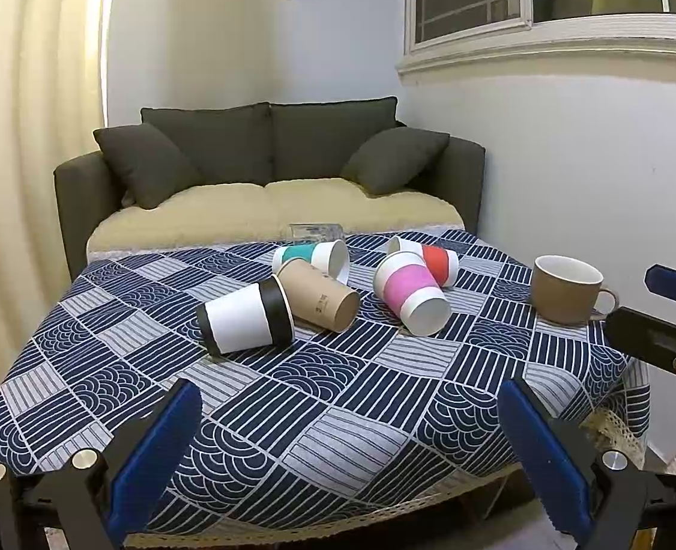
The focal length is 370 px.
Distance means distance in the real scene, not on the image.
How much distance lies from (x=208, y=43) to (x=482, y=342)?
5.227ft

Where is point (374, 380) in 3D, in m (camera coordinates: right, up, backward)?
(0.034, -0.099, -0.337)

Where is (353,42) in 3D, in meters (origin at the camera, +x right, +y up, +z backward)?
(0.062, 1.048, -1.445)

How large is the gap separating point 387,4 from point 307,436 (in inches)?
70.76

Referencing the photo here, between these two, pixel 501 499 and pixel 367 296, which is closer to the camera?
pixel 367 296

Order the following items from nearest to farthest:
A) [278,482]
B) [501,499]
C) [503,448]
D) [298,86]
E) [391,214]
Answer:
1. [278,482]
2. [503,448]
3. [501,499]
4. [391,214]
5. [298,86]

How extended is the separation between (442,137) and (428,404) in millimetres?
1025

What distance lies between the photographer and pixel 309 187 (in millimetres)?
1276

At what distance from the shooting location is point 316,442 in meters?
0.27

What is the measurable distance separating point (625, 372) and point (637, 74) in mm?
626

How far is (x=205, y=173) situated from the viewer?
4.342 feet

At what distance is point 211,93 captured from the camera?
1403mm

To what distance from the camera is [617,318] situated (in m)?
0.12

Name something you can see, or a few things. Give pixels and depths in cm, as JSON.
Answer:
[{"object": "table", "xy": [326, 418], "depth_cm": 29.3}]

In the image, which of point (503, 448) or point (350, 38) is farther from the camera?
point (350, 38)

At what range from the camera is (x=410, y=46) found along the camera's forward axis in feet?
4.70

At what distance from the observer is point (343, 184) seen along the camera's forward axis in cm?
130.0

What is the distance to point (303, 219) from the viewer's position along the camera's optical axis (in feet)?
3.37
